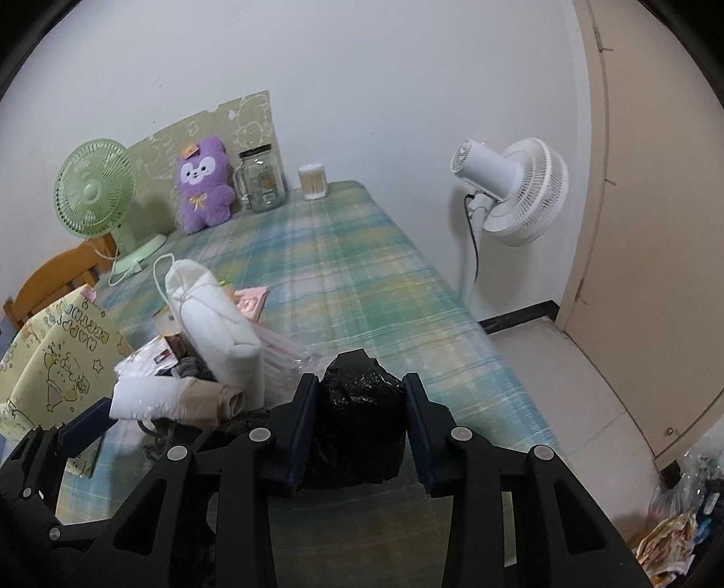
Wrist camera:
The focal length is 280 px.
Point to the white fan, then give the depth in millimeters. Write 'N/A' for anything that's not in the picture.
column 516, row 190, 508 mm
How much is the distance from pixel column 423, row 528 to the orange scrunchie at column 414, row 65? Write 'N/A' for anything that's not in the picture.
N/A
